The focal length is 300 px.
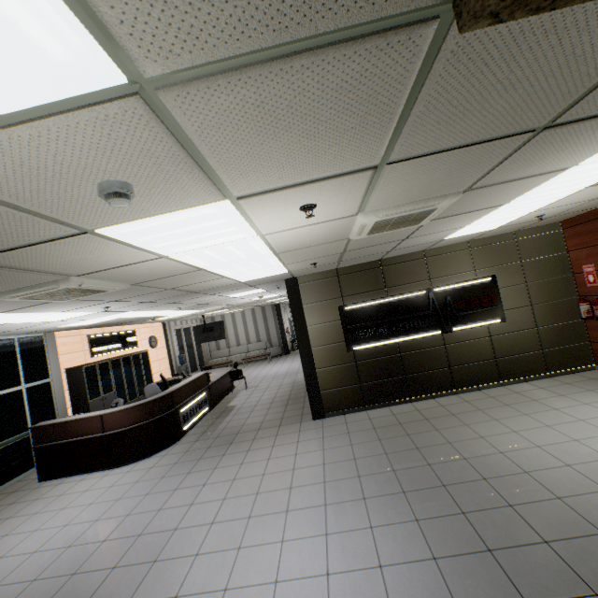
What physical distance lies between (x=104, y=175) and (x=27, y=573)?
5140mm

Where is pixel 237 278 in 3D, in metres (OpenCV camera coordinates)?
(-1.12, -0.37, 5.46)

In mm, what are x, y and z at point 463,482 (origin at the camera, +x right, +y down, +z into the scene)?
(2046, 2278, 3709)

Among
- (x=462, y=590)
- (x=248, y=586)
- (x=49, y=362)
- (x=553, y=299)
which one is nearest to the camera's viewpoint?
(x=462, y=590)

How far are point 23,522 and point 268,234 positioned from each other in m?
6.28

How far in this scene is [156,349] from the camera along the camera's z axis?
43.6 ft

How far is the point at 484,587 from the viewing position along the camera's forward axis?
95.2 inches

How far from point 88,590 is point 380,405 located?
544 cm

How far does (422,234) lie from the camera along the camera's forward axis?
4781 mm

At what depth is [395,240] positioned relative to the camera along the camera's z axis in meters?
4.79

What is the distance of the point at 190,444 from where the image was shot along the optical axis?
6.86 m

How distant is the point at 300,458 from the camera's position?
5.16 m

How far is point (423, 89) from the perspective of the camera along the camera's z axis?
1260mm

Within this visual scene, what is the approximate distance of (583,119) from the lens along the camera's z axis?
186 cm

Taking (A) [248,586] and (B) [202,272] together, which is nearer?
(A) [248,586]

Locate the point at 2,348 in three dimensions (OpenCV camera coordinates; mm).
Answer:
(-6961, 1173, 7016)

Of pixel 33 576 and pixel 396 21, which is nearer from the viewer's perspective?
pixel 396 21

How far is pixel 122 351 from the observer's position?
1109 cm

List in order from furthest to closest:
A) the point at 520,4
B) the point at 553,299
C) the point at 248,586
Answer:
the point at 553,299 → the point at 248,586 → the point at 520,4

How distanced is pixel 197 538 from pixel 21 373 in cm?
672

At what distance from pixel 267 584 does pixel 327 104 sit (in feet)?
12.8

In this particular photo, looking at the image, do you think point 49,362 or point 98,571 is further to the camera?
point 49,362

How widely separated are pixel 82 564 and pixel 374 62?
5.59 meters
